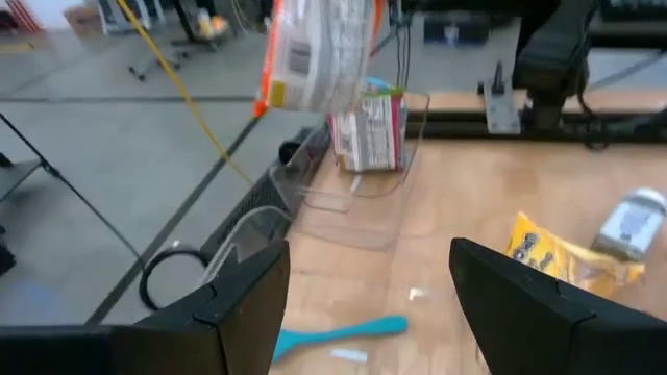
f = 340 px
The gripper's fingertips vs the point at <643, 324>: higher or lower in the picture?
higher
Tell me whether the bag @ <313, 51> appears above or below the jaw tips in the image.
above
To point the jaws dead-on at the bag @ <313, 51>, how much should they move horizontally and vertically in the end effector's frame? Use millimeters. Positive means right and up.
[-32, +70]
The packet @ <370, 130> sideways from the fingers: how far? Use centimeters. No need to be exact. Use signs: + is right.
+4
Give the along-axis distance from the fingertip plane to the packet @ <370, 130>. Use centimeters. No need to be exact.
40
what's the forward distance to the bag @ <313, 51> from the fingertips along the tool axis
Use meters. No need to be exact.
0.23
